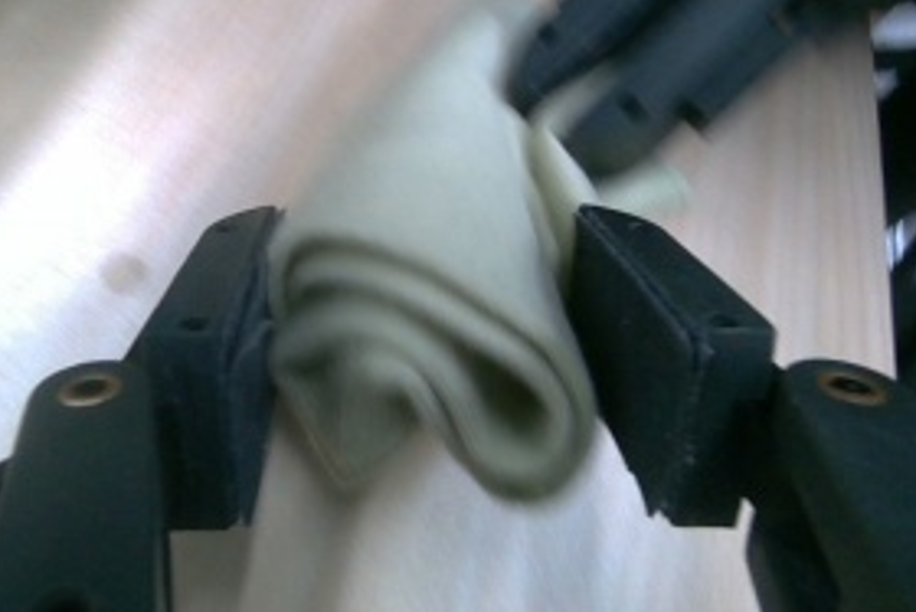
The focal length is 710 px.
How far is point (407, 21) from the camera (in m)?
0.14
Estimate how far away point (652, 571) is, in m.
0.11
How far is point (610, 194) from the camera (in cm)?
10.2
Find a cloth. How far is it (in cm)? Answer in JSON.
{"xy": [420, 253], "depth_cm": 8.1}
